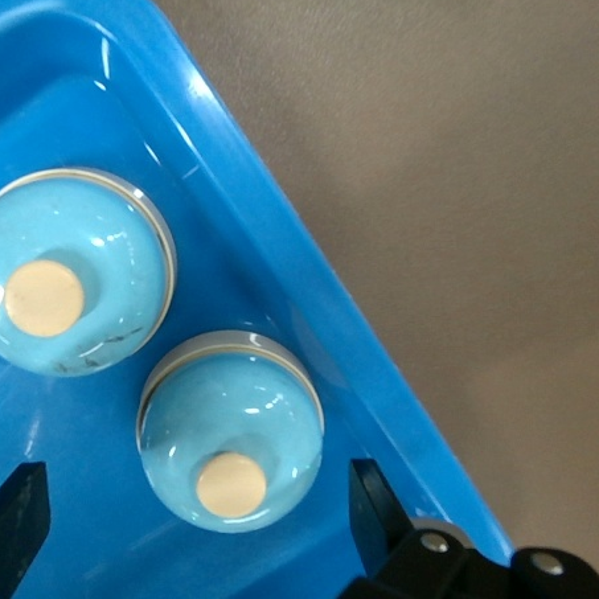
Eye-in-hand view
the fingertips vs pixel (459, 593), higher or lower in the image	higher
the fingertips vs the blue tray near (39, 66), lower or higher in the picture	lower
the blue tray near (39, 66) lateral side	left
